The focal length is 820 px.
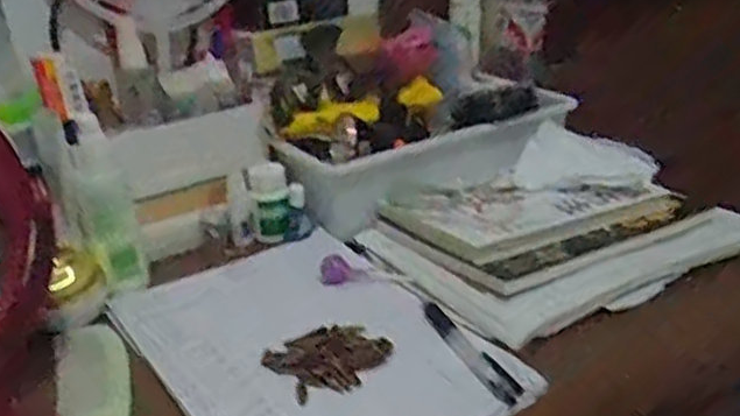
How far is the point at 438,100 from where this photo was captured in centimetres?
82.7

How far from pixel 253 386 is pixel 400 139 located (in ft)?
0.995

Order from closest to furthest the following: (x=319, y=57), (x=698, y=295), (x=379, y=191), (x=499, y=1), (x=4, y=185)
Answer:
(x=4, y=185)
(x=698, y=295)
(x=379, y=191)
(x=319, y=57)
(x=499, y=1)

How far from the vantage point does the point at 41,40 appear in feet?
2.405

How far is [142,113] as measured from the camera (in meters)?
0.737

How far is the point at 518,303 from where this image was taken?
0.609m

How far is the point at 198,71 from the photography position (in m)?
0.740

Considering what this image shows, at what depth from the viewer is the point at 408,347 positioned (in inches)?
22.69

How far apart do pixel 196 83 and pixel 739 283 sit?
0.487 metres

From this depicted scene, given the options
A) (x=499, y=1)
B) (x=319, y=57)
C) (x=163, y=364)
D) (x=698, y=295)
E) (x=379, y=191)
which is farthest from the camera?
(x=499, y=1)

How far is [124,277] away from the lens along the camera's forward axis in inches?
26.10

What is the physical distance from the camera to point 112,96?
742 millimetres

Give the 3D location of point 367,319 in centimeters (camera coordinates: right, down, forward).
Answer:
(-0.2, 8.6, 61.2)

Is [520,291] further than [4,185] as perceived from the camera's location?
Yes

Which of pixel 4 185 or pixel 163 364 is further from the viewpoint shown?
pixel 163 364

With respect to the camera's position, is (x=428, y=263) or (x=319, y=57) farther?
(x=319, y=57)

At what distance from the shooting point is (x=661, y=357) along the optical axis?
0.636 m

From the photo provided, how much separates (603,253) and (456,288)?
118 mm

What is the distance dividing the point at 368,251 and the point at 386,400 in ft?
0.666

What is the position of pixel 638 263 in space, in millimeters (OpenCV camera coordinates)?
(204, 45, 638)

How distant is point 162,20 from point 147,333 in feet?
1.075

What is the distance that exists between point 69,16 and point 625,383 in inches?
22.53

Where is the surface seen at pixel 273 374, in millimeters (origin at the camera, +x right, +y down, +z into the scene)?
(-67, 117, 554)
